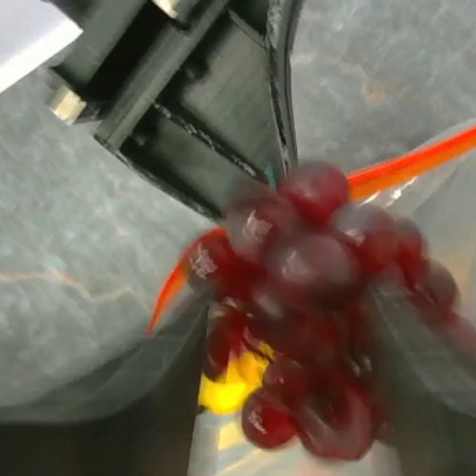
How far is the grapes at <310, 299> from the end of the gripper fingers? 1.3 centimetres
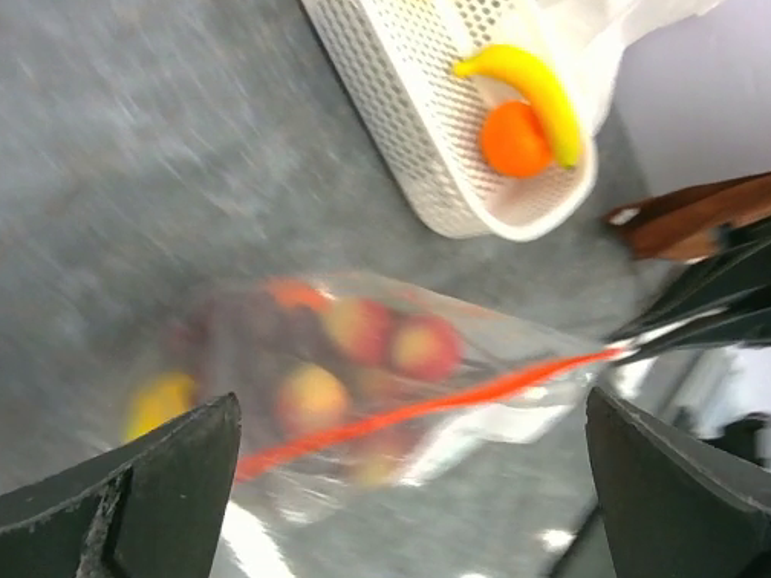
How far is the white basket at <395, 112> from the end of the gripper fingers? 39.8 centimetres
